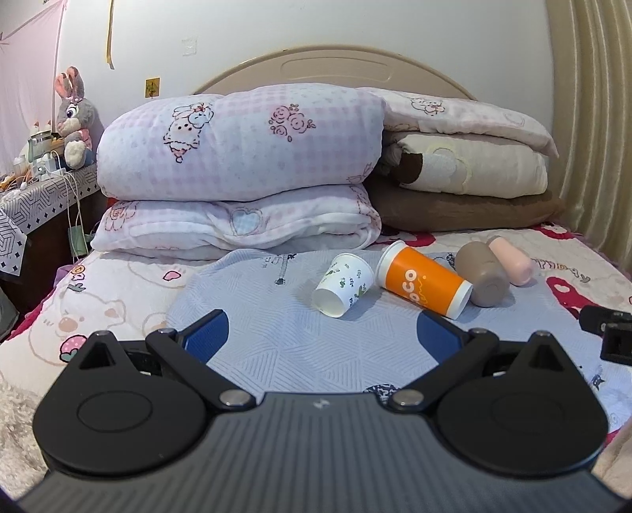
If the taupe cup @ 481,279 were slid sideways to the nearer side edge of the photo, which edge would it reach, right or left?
right
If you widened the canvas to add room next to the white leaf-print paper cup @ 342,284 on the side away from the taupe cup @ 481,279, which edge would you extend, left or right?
left
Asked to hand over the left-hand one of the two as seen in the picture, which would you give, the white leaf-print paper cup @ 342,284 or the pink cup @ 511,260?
the white leaf-print paper cup
